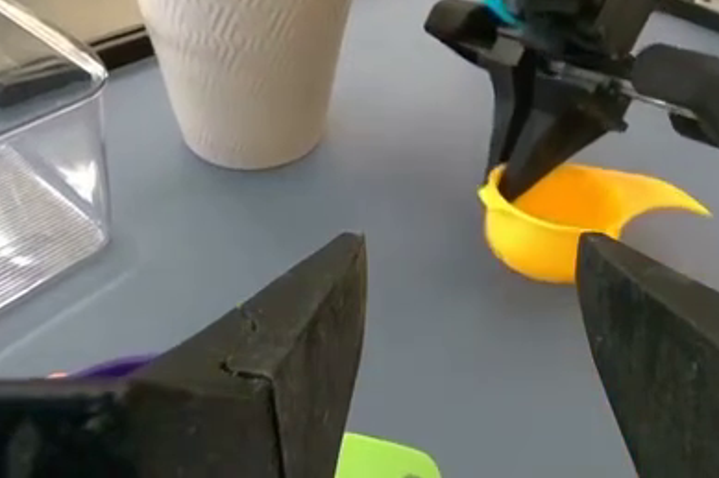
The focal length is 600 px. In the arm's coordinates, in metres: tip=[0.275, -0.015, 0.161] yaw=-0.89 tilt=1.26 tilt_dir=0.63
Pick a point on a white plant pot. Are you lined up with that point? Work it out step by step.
White plant pot: at (239, 19)
Spot straight below the gripper: below the image
Error right in the image ≈ -0.091 m
Error up in the image ≈ 0.200 m
Image right, in the arm's axes = (cos(yaw), sin(yaw)) = (cos(-0.89), sin(-0.89)) = (0.629, -0.777)
Image up, in the arm's axes = (-sin(yaw), cos(yaw)) = (0.777, 0.629)
Move = error right × image right + error up × image up = -0.091 × (0.629, -0.777) + 0.200 × (0.777, 0.629) = (0.098, 0.197) m
Target = tip + move = (0.275, -0.015) + (0.098, 0.197) = (0.373, 0.182) m
Length of the move = √(0.098² + 0.197²) = 0.220 m
Lined up (within 0.02 m)? 0.220 ≥ 0.02, so no
